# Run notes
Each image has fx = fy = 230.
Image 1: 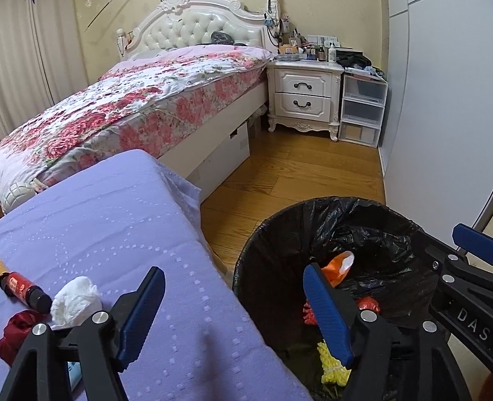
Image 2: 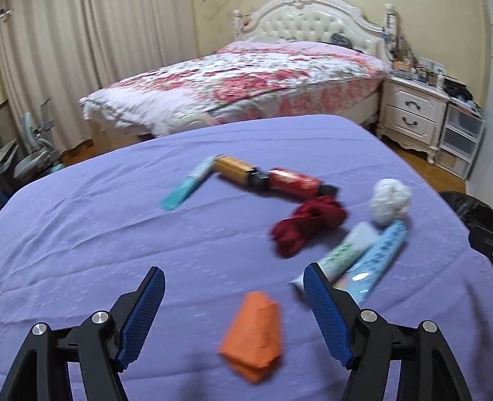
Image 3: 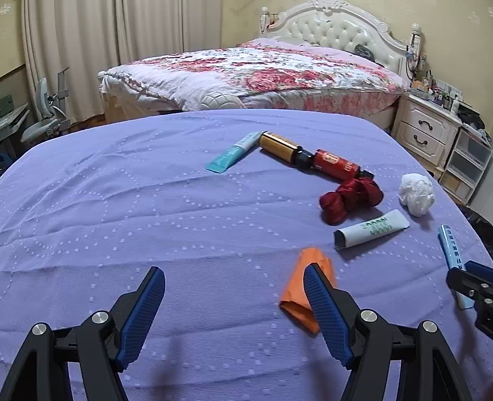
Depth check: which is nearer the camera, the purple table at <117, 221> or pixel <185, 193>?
purple table at <117, 221>
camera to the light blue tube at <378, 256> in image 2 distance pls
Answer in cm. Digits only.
15.7
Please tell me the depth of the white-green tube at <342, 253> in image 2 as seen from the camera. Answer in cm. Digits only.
16.1
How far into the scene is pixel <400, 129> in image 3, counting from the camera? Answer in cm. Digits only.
146.0
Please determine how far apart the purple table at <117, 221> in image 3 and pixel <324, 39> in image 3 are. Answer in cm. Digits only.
251.5
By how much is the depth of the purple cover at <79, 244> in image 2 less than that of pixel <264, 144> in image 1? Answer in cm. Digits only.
142.5
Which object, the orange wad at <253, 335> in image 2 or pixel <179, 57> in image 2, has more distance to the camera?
pixel <179, 57> in image 2
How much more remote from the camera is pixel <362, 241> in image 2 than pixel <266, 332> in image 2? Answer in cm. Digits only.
5.2
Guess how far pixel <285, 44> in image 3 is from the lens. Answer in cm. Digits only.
186.9
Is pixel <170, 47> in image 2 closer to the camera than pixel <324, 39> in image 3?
no
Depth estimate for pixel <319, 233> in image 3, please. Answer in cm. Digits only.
18.6
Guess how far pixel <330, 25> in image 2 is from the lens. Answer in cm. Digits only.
159.4
